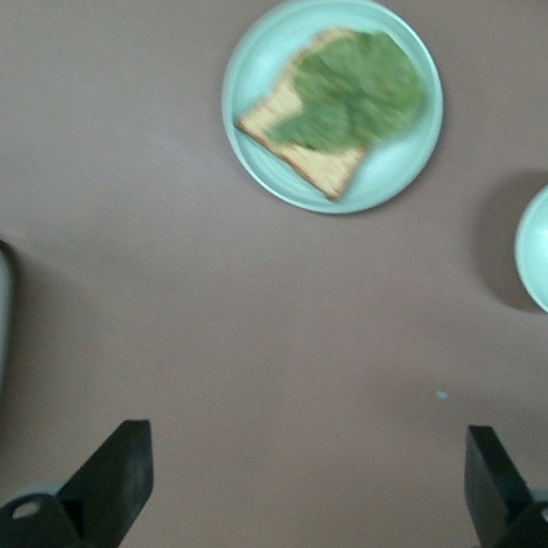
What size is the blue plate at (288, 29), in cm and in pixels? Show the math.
Real size ≈ 20.7 cm
Edges: (254, 24), (411, 181)
Size in pixels = sqrt((411 - 254)^2 + (181 - 24)^2) = 222 px
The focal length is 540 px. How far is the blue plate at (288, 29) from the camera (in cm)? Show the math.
Depth = focal length * real size / size in pixels = 540 * 20.7 / 222 = 50.4 cm
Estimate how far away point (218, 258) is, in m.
0.517
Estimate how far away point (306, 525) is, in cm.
51.9
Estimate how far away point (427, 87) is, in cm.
49.5
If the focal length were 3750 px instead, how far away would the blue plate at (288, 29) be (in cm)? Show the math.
Depth = focal length * real size / size in pixels = 3750 * 20.7 / 222 = 349.7 cm
